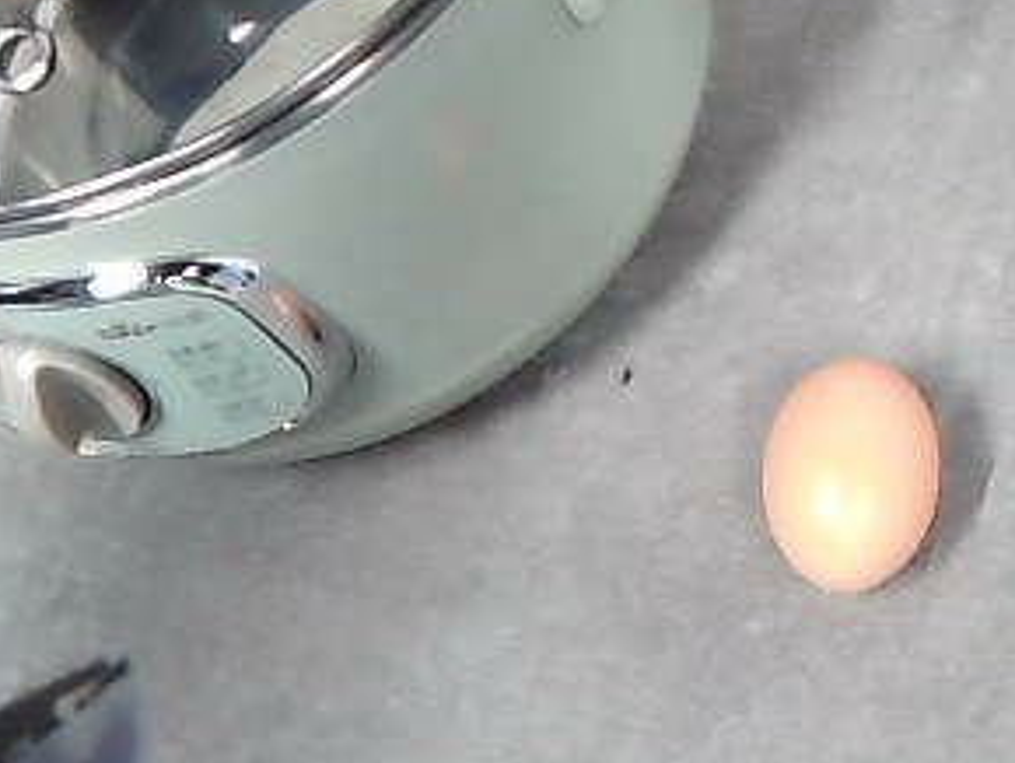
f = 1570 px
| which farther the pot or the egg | pot |
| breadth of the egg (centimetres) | 4.3 |
